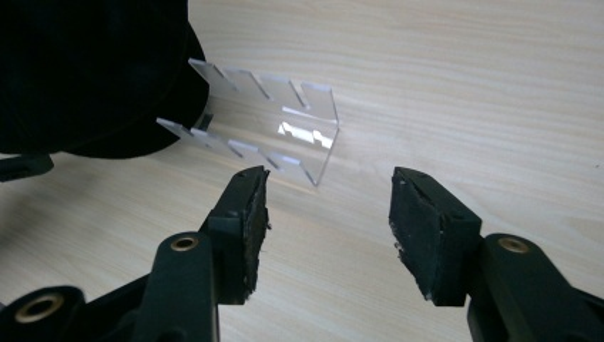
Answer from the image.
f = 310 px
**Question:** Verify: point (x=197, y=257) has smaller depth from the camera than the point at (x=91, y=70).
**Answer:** yes

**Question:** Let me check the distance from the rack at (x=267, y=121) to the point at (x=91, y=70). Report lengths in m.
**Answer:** approximately 0.154 metres

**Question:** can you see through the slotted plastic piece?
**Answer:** yes, it's clear

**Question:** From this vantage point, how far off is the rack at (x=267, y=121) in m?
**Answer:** approximately 0.316 metres

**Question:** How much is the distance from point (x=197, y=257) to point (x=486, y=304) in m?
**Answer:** approximately 0.063 metres

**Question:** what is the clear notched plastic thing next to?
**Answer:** it's next to a black, soft-looking object on the table.

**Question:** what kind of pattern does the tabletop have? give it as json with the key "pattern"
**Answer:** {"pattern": "wood grain"}

